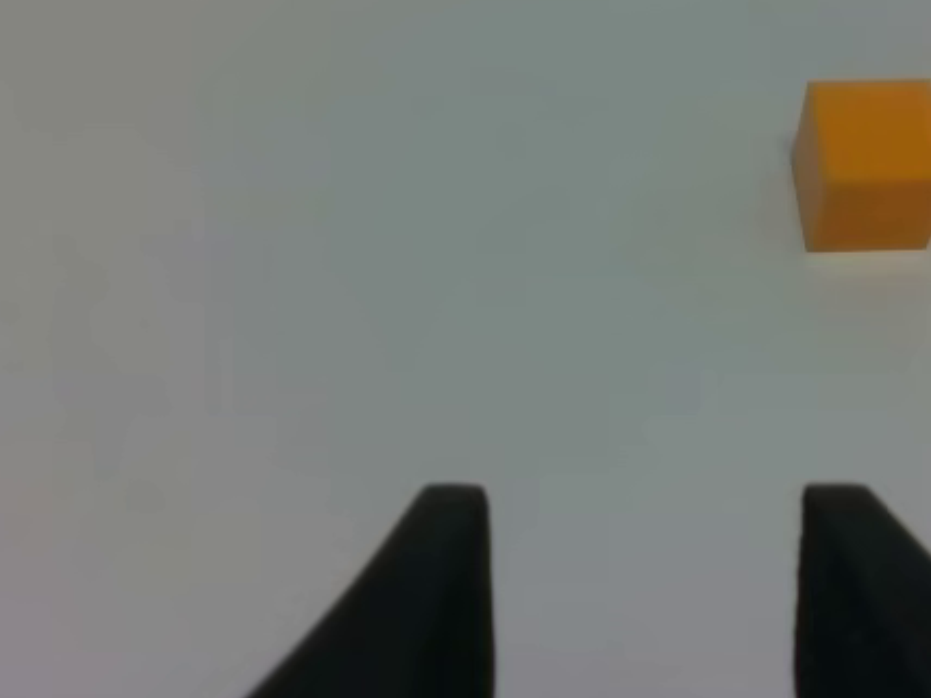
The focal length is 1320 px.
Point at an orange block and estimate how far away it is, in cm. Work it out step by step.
Position in the image: (873, 161)
Edges: (870, 81), (875, 248)
Apparent span = √((875 − 870)² + (248 − 81)²) = 167 px
True span ≈ 5.0 cm
Depth = focal length × true span ÷ apparent span = 1320 × 5.0 ÷ 167 = 39.5 cm
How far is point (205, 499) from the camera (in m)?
0.341
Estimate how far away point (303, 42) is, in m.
0.446
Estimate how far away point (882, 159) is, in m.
0.376
